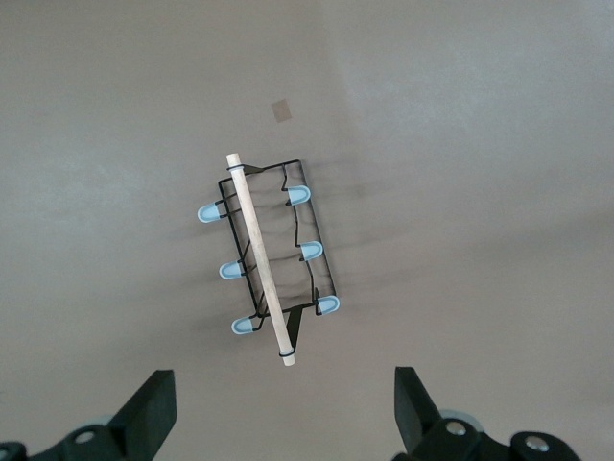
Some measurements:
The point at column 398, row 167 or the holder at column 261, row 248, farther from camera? The point at column 398, row 167
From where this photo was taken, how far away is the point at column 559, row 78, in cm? About 53.8 cm
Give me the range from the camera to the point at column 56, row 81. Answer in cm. About 55.8 cm
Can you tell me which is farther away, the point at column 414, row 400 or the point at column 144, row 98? The point at column 144, row 98
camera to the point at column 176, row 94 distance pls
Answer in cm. About 55.6 cm
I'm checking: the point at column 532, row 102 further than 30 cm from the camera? Yes
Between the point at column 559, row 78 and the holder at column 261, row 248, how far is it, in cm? About 50.2 cm
